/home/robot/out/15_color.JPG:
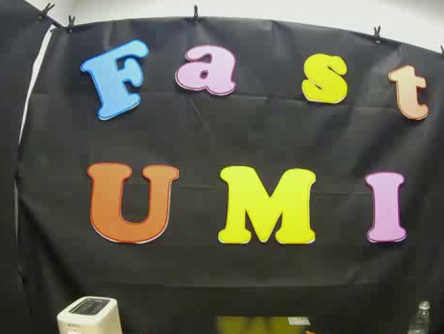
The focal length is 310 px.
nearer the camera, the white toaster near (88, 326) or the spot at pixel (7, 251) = the white toaster near (88, 326)
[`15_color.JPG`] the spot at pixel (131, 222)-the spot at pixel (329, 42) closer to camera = the spot at pixel (131, 222)
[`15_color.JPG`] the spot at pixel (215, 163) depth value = 965 millimetres
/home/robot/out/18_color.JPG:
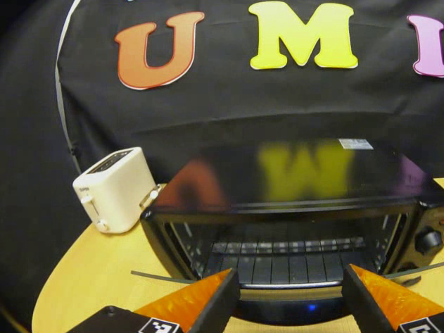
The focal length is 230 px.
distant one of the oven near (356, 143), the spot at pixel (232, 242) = the spot at pixel (232, 242)
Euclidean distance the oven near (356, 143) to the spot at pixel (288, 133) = 359 millimetres
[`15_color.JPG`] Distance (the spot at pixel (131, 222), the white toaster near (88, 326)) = 418 millimetres
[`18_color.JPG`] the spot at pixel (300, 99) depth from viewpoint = 577 millimetres
